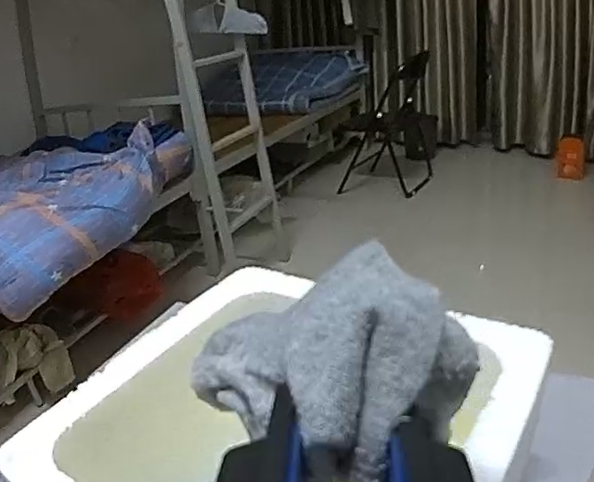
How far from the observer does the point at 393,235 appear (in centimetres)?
239.8

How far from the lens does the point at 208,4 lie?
1876 millimetres

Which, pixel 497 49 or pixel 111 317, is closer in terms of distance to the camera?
pixel 111 317

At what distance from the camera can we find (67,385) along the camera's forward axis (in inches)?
62.36

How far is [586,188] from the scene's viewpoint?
2.72m

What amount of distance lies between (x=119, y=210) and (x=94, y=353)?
604 mm

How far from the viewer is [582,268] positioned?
196.4cm

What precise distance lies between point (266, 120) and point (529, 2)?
6.020 ft

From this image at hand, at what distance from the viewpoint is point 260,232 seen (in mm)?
2518

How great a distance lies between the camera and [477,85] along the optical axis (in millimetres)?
3495

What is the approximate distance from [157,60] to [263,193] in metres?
1.40

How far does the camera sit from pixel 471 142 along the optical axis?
11.961 feet

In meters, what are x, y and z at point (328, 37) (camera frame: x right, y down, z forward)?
(0.206, -1.434, 3.641)

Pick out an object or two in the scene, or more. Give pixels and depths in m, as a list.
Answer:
- box [50, 447]: 0.183 m
- sock [343, 358]: 0.111 m

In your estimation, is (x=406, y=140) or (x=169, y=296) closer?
(x=169, y=296)

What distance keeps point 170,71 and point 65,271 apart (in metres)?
2.17

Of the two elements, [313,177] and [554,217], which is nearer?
[554,217]

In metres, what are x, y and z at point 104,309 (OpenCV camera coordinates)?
(-0.660, 0.227, 1.773)
